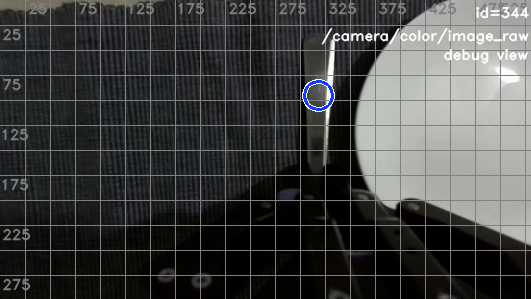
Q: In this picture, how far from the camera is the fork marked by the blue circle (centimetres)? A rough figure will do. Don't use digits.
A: Seventeen centimetres
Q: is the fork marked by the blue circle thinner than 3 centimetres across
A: Yes
